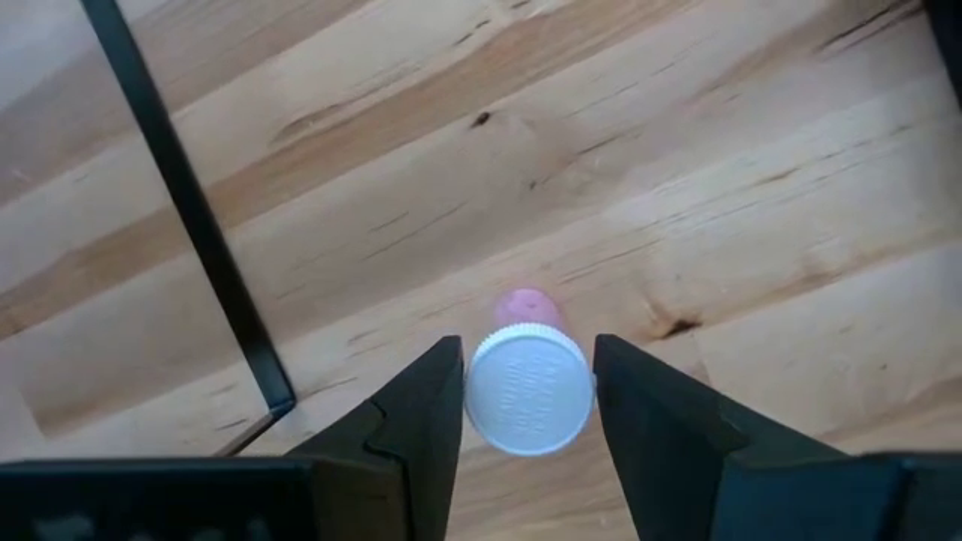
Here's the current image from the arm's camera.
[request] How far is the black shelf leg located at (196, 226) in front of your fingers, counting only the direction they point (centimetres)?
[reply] approximately 7.4 centimetres
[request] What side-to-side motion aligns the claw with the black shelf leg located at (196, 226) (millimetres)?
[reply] 118 millimetres to the left
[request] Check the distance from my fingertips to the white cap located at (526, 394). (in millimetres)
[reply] approximately 12 millimetres
